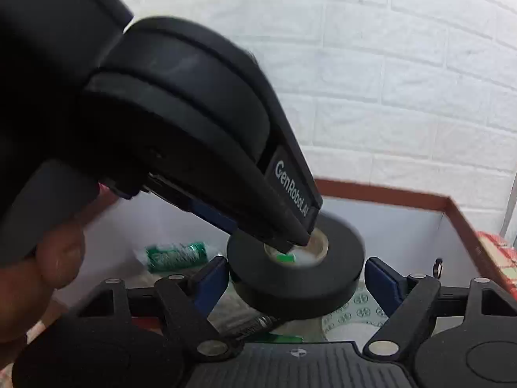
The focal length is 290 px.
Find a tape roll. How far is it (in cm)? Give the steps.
Pixel: (295, 269)
Edges: (234, 283), (365, 255)
Apparent size = sqrt((365 - 234)**2 + (283 - 255)**2) = 134 px
Actual size ~ 6.6 cm
Depth = focal length * actual size / apparent size = 290 * 6.6 / 134 = 14.3 cm
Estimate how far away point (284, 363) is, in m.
0.053
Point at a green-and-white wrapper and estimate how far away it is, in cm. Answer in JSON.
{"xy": [175, 254], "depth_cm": 22.8}
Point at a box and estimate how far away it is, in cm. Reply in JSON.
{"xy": [465, 226], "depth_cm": 20.2}
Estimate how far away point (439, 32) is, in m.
0.367
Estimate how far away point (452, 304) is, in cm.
8.1
